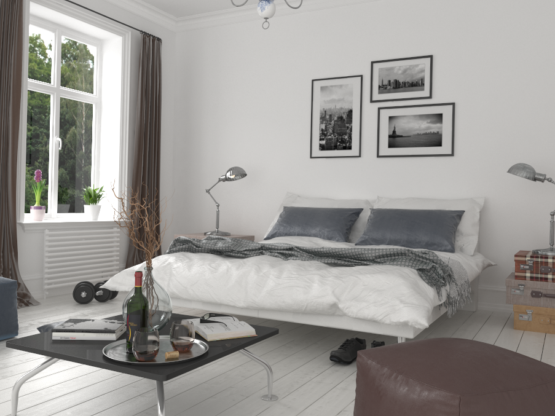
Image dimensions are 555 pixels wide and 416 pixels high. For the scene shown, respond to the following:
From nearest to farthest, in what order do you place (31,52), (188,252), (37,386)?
(37,386) < (188,252) < (31,52)

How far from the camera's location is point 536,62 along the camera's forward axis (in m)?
4.61

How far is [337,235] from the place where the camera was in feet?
15.5

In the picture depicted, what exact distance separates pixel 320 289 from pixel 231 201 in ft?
10.6

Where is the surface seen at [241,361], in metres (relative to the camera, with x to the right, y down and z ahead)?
(-0.20, 0.86, 3.08)

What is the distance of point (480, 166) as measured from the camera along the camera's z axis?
4.82 metres

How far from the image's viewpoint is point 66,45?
5.50 metres

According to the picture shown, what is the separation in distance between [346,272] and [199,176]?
350 cm

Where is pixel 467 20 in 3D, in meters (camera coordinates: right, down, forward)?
(1.71, -1.69, 4.88)

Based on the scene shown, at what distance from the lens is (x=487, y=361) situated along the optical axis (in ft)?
5.67

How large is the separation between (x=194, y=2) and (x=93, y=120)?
166 cm

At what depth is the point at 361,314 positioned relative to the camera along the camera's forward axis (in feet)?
9.28

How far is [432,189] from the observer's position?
5.02m

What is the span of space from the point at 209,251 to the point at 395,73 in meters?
2.59

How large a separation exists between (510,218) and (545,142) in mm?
697

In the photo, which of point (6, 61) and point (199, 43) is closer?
point (6, 61)

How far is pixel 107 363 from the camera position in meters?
1.92

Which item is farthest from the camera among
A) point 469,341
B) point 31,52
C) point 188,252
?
point 31,52

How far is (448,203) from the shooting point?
4.71 metres

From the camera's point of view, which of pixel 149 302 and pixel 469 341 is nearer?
pixel 469 341

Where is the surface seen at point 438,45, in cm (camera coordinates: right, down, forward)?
(148, -150, 500)

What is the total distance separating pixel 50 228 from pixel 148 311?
3241 millimetres

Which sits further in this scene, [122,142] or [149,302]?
[122,142]
